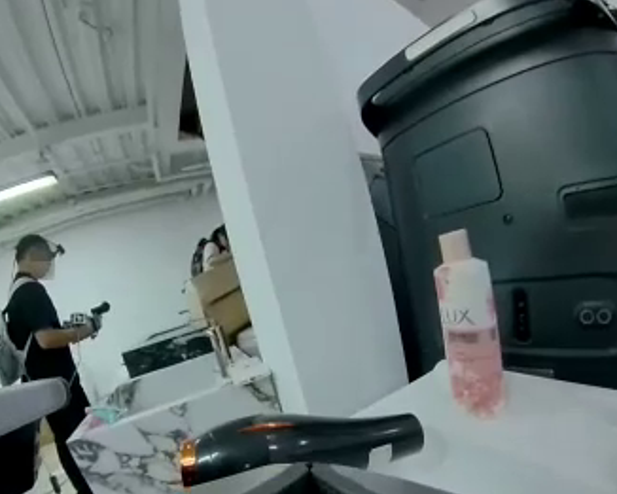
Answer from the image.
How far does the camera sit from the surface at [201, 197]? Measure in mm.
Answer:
around 4141 mm
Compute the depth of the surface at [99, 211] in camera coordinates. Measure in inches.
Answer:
around 133.3 in
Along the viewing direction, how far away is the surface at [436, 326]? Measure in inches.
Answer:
around 21.4 in
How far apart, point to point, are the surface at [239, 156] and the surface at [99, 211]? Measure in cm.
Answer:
around 395.2 cm
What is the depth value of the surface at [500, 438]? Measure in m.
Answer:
around 0.210 m
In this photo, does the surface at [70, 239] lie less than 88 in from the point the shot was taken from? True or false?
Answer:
false
